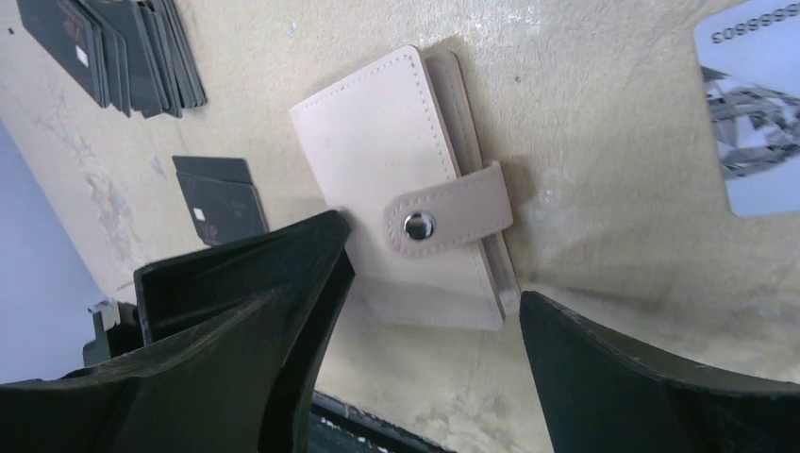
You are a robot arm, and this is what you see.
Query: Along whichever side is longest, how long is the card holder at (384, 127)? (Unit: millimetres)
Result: close to 103 mm
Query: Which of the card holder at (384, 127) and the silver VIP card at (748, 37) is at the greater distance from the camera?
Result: The card holder is the farther one.
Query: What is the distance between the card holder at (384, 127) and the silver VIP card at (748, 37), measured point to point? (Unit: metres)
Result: Roughly 0.103 m.
